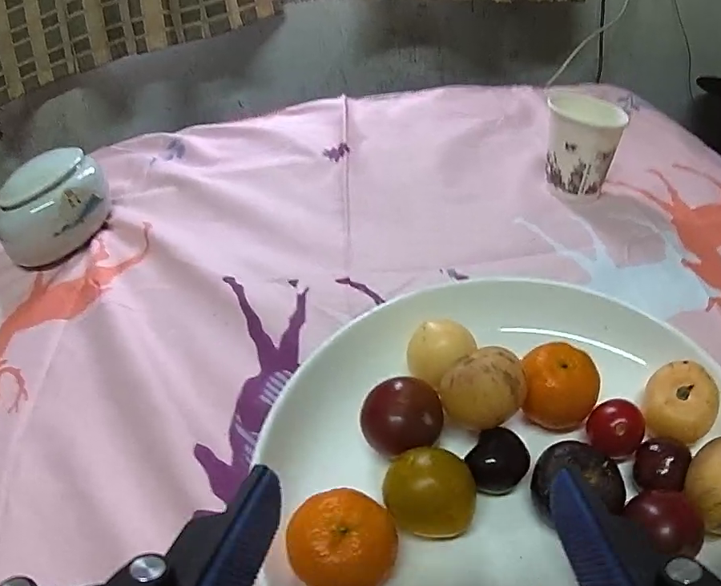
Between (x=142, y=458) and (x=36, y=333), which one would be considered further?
(x=36, y=333)

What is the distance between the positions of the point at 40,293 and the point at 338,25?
0.829 metres

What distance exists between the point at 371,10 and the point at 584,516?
107.1 cm

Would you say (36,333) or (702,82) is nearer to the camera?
(36,333)

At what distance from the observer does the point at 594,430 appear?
0.209 meters

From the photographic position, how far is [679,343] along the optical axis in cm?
23.6

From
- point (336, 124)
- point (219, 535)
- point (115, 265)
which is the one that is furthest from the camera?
point (336, 124)

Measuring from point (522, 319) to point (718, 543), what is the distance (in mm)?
170

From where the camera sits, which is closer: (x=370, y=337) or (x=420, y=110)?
(x=370, y=337)

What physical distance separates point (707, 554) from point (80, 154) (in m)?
0.605

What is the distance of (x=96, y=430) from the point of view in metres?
0.273

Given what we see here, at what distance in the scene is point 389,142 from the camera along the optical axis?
509 mm

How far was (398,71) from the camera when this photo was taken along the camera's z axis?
1030mm

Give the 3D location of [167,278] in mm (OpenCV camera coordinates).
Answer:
(-158, -14, 382)

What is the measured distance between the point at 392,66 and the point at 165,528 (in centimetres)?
102.9

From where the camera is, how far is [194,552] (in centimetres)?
8.0

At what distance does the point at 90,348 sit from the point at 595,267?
14.93 inches

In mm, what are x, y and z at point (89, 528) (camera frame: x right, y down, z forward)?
(-156, 125, 222)

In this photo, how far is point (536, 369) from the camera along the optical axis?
0.229 metres

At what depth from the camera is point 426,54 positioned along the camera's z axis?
1.006m

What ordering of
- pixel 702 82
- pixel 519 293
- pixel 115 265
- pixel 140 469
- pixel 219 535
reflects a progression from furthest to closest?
pixel 702 82, pixel 115 265, pixel 519 293, pixel 140 469, pixel 219 535

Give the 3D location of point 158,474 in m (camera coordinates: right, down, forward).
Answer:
(-0.115, 0.097, 0.244)

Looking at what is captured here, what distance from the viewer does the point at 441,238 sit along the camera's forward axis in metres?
0.382
